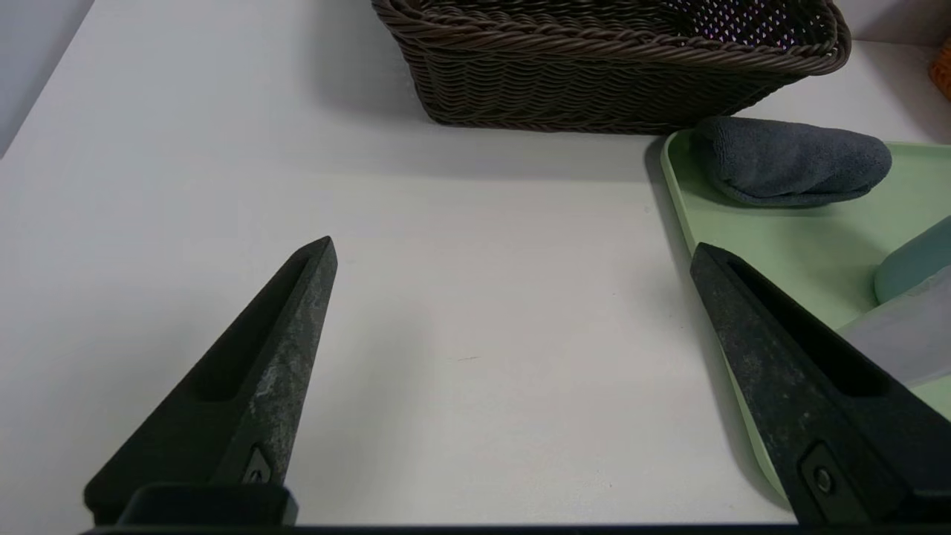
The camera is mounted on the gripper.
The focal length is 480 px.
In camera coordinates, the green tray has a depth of 0.333 m.
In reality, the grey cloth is 0.055 m wide.
